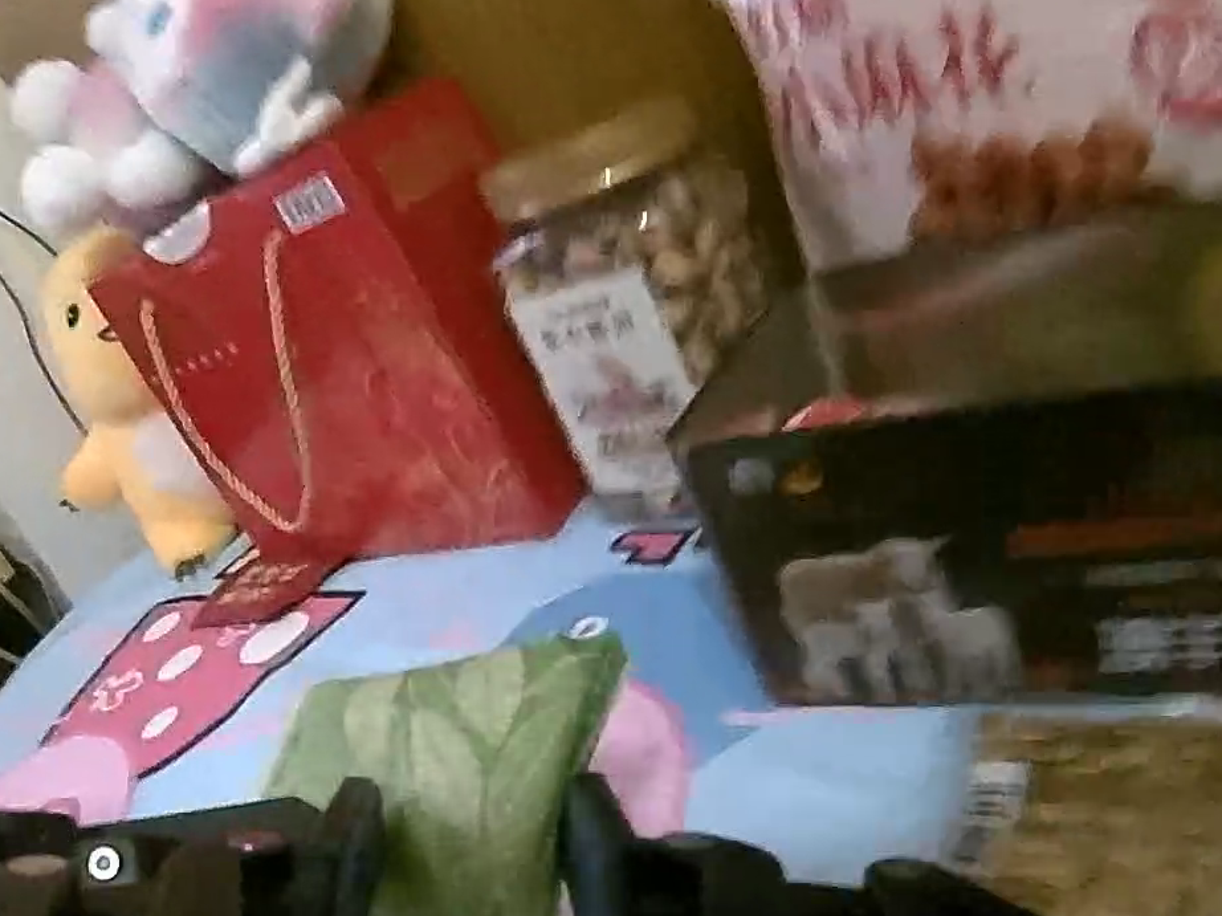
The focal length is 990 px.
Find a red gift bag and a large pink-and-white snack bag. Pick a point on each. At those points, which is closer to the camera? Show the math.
Red gift bag: at (320, 324), depth ~ 40.8 cm
Large pink-and-white snack bag: at (990, 0), depth ~ 24.1 cm
Compare the depths: 24.1 < 40.8
Closer: large pink-and-white snack bag
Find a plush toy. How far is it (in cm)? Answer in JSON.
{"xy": [245, 17], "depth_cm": 35.9}
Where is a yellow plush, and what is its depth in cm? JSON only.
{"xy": [135, 460], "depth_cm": 57.6}
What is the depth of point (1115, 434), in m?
0.163
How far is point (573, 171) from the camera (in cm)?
32.2
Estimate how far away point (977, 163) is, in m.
0.266
